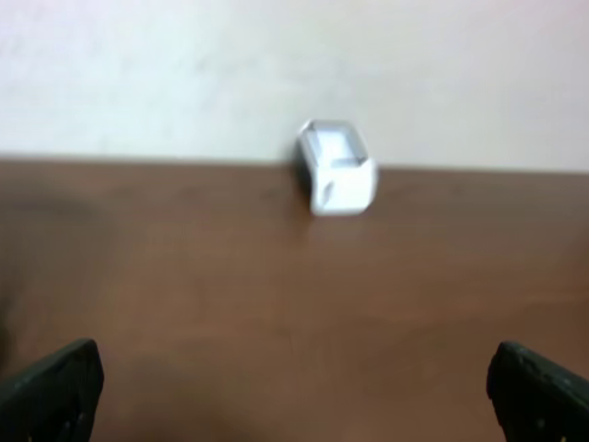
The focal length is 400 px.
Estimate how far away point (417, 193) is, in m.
0.645
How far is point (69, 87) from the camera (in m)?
0.515
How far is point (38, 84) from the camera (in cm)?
50.3
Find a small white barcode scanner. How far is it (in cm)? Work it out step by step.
Location: (340, 172)
Endpoints: (304, 168), (375, 165)
Size in the image = √((375 − 304)² + (168 − 165)²) = 71 px
Actual size ≈ 9.8 cm
Depth = focal length × actual size / size in the image = 400 × 9.8 / 71 = 55.2 cm
